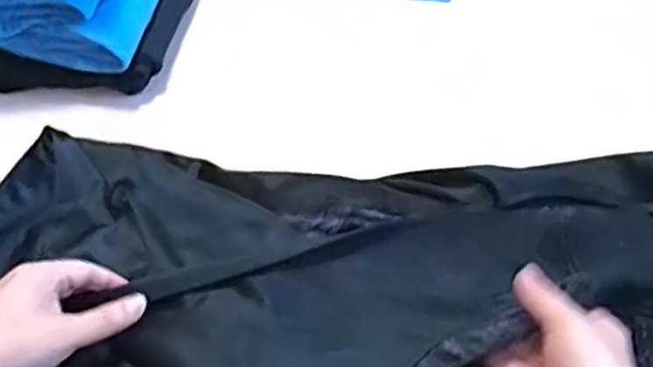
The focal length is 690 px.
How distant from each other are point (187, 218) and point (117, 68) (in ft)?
0.598

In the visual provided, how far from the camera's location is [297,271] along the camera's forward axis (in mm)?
564

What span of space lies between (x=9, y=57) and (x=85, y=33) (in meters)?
0.112

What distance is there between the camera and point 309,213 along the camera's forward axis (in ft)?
1.971

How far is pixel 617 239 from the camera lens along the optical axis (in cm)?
55.7

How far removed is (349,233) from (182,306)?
147 mm

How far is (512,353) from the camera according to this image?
51.0 cm

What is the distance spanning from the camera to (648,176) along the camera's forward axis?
599mm

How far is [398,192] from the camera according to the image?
60.2 cm

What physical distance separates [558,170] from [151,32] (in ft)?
1.414

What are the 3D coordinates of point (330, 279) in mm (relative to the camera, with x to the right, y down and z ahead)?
(4, 79, 557)

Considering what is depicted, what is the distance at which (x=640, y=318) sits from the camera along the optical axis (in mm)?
518

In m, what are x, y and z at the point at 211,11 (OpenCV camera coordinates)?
(-0.127, -0.193, 0.834)

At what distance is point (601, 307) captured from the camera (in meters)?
0.507

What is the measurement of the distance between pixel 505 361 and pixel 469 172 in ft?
0.583

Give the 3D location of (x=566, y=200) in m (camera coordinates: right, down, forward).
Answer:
(0.208, 0.015, 0.582)

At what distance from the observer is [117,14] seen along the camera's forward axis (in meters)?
0.724
